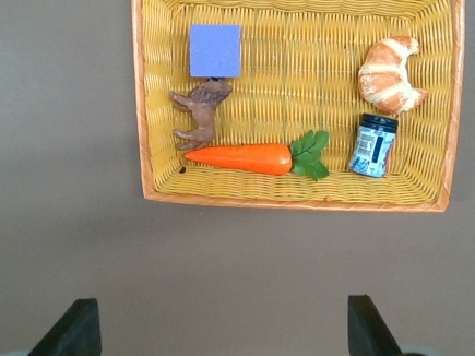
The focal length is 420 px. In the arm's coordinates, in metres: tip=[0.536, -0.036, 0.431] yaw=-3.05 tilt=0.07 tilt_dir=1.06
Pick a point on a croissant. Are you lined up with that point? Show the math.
Croissant: pixel (386, 87)
Where the gripper would land: (254, 139)
Error right in the image ≈ 0.165 m
Error up in the image ≈ 0.070 m
Image right, in the arm's axes = (cos(yaw), sin(yaw)) = (cos(-3.05), sin(-3.05)) = (-0.996, -0.091)
Image up, in the arm's axes = (-sin(yaw), cos(yaw)) = (0.091, -0.996)
Move = error right × image right + error up × image up = 0.165 × (-0.996, -0.091) + 0.070 × (0.091, -0.996) = (-0.158, -0.085) m
New position = tip + move = (0.536, -0.036) + (-0.158, -0.085) = (0.378, -0.121) m
Length of the move = √((-0.158)² + (-0.085)²) = 0.179 m
Lined up (within 0.02 m)? 0.179 ≥ 0.02, so no
